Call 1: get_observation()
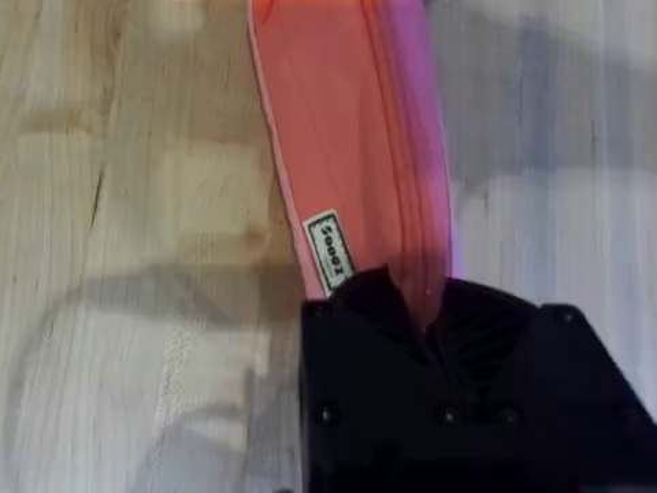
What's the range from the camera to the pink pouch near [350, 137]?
approximately 19.4 cm
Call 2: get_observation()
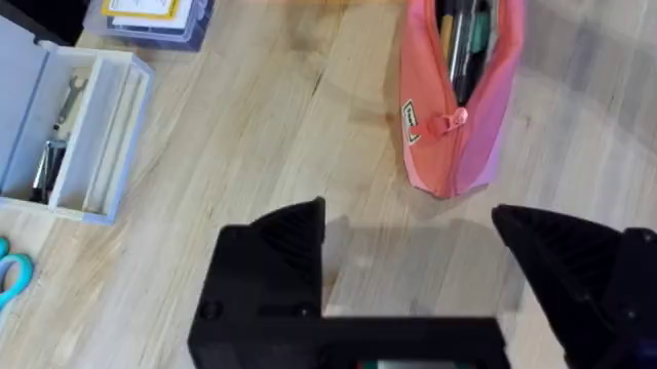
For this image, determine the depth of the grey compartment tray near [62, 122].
approximately 43.7 cm
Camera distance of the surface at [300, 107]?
approximately 39.8 cm
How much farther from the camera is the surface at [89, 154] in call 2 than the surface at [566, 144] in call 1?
9.6 cm
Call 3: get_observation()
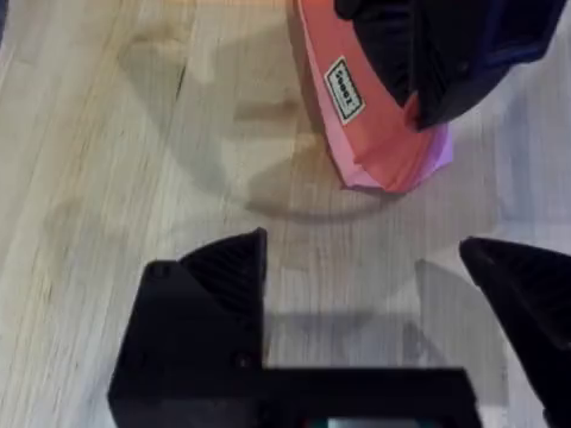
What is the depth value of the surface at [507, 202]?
approximately 29.3 cm
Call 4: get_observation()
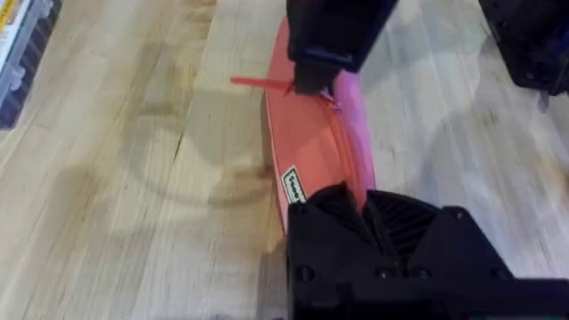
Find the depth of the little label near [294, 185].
approximately 21.9 cm
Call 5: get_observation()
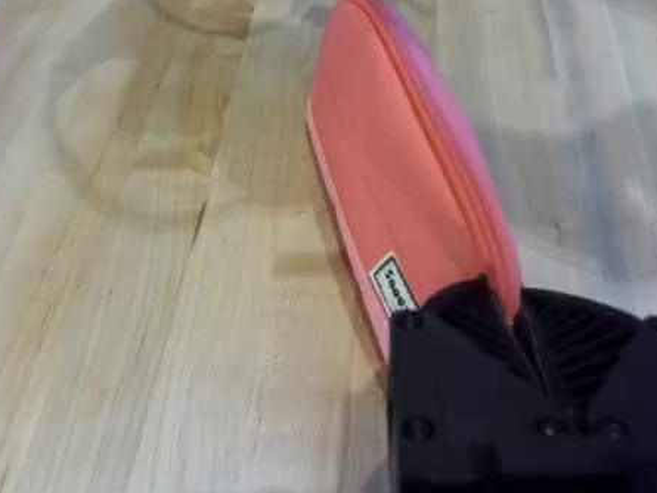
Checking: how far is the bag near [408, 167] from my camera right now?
approximately 21.2 cm
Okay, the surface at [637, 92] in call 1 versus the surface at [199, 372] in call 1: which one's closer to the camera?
the surface at [199, 372] in call 1
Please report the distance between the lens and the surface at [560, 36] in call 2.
approximately 37.1 cm
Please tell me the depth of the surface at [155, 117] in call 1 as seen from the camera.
approximately 26.9 cm
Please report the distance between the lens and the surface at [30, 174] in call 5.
approximately 32.4 cm
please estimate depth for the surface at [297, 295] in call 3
approximately 27.3 cm
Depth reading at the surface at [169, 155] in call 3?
approximately 30.6 cm
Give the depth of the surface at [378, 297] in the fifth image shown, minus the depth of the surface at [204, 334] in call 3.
10.0 cm
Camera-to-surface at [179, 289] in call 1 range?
approximately 25.3 cm
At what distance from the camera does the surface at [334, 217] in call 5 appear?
approximately 31.6 cm
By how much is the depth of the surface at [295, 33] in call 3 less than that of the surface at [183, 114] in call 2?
8.1 cm
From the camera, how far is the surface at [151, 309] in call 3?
approximately 13.9 cm
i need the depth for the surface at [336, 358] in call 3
approximately 26.1 cm
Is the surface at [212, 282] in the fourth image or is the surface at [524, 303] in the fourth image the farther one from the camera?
the surface at [212, 282] in the fourth image
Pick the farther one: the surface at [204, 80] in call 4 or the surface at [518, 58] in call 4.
the surface at [518, 58] in call 4
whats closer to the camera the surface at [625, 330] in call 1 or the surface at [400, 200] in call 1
the surface at [400, 200] in call 1
